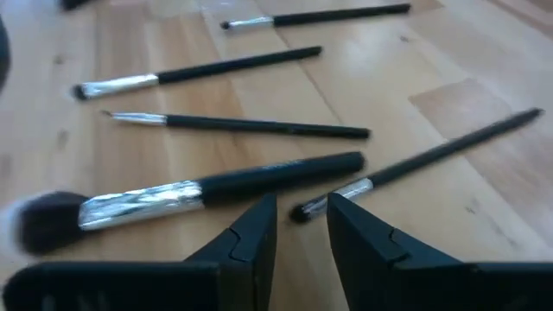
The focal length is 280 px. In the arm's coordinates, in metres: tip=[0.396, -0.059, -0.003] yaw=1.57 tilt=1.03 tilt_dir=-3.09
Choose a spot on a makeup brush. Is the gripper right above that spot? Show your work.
Makeup brush: pixel (60, 216)
Spot straight below the gripper: (304, 217)
Offset right in the picture: about -0.096 m
Offset up in the picture: about -0.003 m
Picture right, in the arm's axes = (cos(yaw), sin(yaw)) = (cos(1.57), sin(1.57)) = (0.001, 1.000)
Picture up, in the arm's axes = (-sin(yaw), cos(yaw)) = (-1.000, 0.001)
Move = offset right * picture right + offset up * picture up = -0.096 * (0.001, 1.000) + (-0.003) * (-1.000, 0.001) = (0.003, -0.096) m
Target = tip + move = (0.396, -0.059) + (0.003, -0.096) = (0.399, -0.155) m
Distance to move = sqrt(0.003^2 + (-0.096)^2) = 0.096 m
Lined up (within 0.02 m)? 0.096 >= 0.02, so no
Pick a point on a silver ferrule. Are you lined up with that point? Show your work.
Silver ferrule: pixel (117, 208)
Spot straight below the gripper: (304, 217)
Offset right in the picture: about -0.075 m
Offset up in the picture: about 0.000 m
Picture right, in the arm's axes = (cos(yaw), sin(yaw)) = (cos(1.57), sin(1.57)) = (0.001, 1.000)
Picture up, in the arm's axes = (-sin(yaw), cos(yaw)) = (-1.000, 0.001)
Move = offset right * picture right + offset up * picture up = -0.075 * (0.001, 1.000) + 0.000 * (-1.000, 0.001) = (0.000, -0.075) m
Target = tip + move = (0.396, -0.059) + (0.000, -0.075) = (0.396, -0.134) m
Distance to move = sqrt(0.000^2 + (-0.075)^2) = 0.075 m
Lined up (within 0.02 m)? 0.075 >= 0.02, so no
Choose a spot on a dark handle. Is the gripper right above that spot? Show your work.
Dark handle: pixel (204, 70)
Spot straight below the gripper: (304, 217)
Offset right in the picture: about -0.056 m
Offset up in the picture: about 0.097 m
Picture right, in the arm's axes = (cos(yaw), sin(yaw)) = (cos(1.57), sin(1.57)) = (0.001, 1.000)
Picture up, in the arm's axes = (-sin(yaw), cos(yaw)) = (-1.000, 0.001)
Move = offset right * picture right + offset up * picture up = -0.056 * (0.001, 1.000) + 0.097 * (-1.000, 0.001) = (-0.097, -0.056) m
Target = tip + move = (0.396, -0.059) + (-0.097, -0.056) = (0.299, -0.115) m
Distance to move = sqrt((-0.097)^2 + (-0.056)^2) = 0.112 m
Lined up (within 0.02 m)? 0.112 >= 0.02, so no
